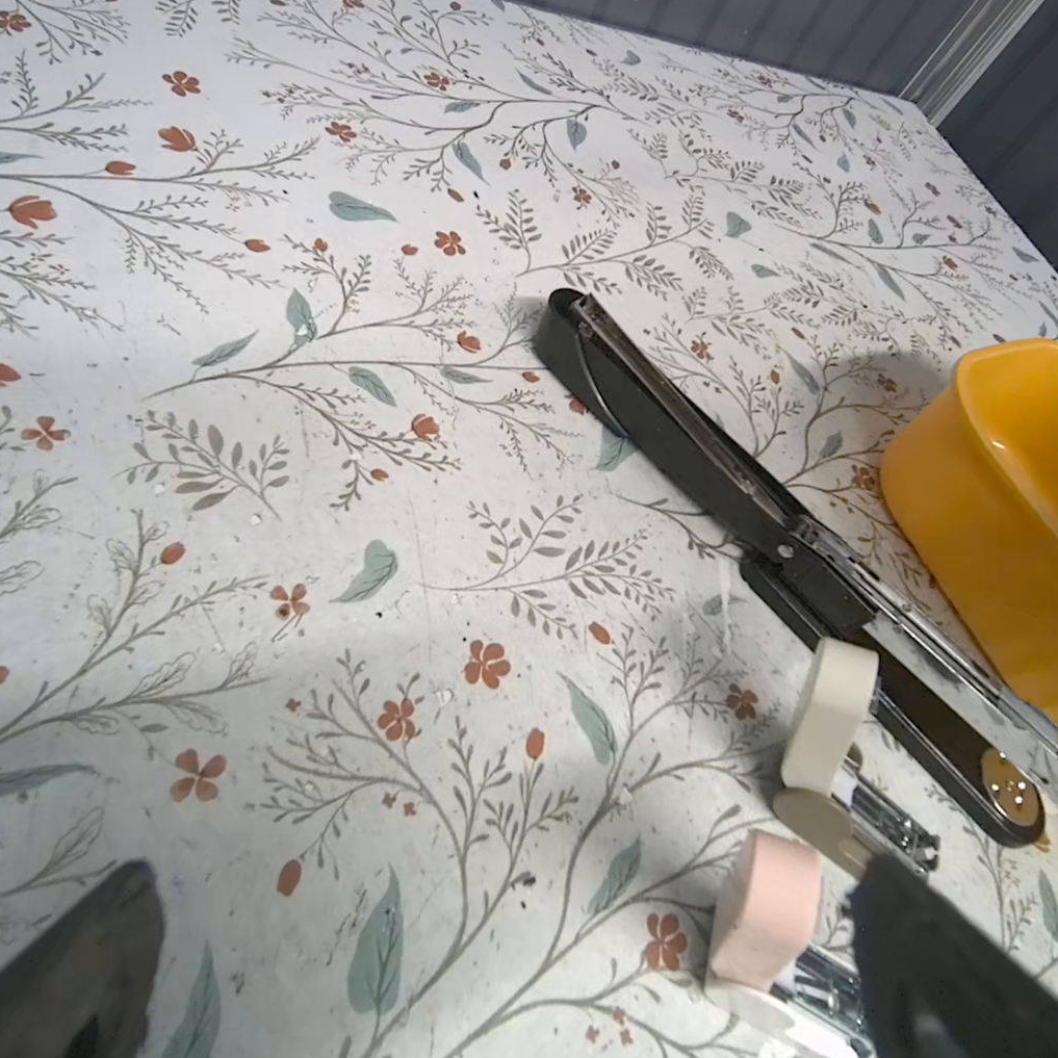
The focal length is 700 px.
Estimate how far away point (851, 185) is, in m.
0.56
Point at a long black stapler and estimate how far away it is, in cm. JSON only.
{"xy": [973, 733], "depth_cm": 29.2}
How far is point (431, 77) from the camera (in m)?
0.41
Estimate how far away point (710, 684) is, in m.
0.27
